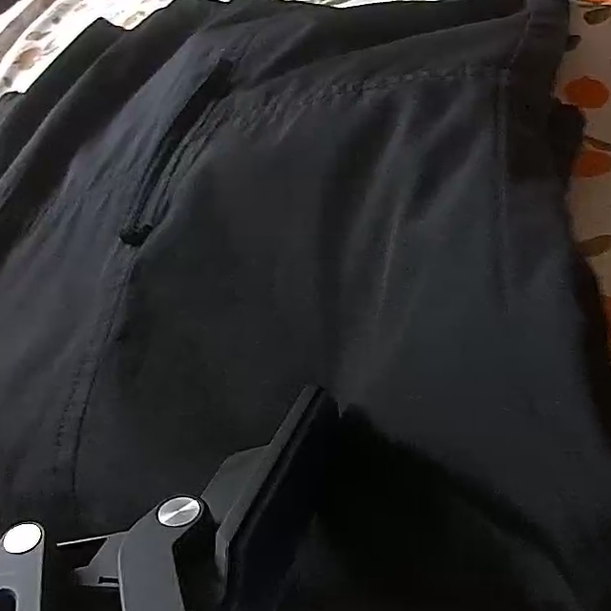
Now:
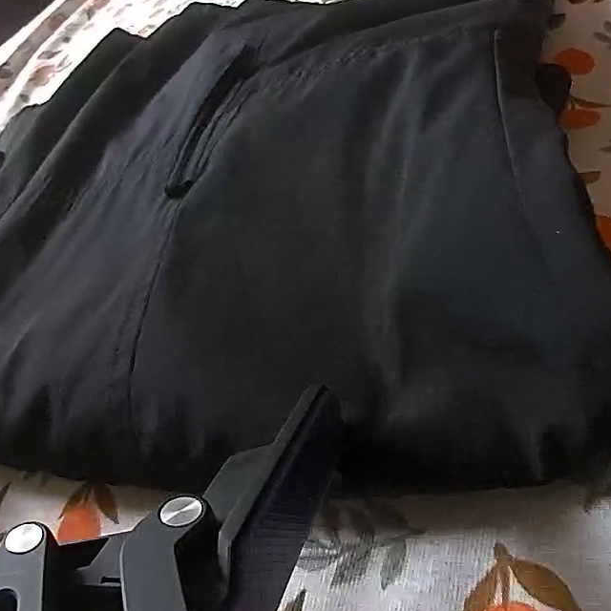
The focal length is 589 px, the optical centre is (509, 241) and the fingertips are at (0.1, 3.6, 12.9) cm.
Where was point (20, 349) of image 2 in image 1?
out of view
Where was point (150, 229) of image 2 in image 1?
[106, 276]
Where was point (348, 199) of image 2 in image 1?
[324, 272]
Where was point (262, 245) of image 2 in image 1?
[221, 321]
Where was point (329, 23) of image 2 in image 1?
[320, 35]
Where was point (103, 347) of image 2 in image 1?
[49, 420]
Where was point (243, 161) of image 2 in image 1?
[208, 210]
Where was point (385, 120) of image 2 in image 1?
[371, 177]
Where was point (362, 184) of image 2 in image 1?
[339, 257]
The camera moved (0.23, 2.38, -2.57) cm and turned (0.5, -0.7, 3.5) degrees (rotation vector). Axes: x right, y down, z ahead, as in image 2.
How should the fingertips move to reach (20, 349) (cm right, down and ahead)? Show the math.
In image 1: out of view, so can't triangulate
Estimated depth ~ 14.4 cm
Right of the camera ~ -16.4 cm
Down from the camera ~ 3.6 cm
From the fingertips = (right, down, depth) - fingertips = (-16.4, 3.6, 14.4) - (0.1, 3.6, 12.9) = (-16.5, 0.0, 1.5) cm
Between the fingers? no
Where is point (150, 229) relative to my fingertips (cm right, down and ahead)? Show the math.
In image 1: (106, 276)
Lens distortion: too large to triangulate
Estimated depth ~ 17.0 cm
Right of the camera ~ -12.0 cm
Down from the camera ~ -0.4 cm
From the fingertips = (right, down, depth) - fingertips = (-12.0, -0.4, 17.0) - (0.1, 3.6, 12.9) = (-12.1, -4.0, 4.1) cm
Between the fingers? no
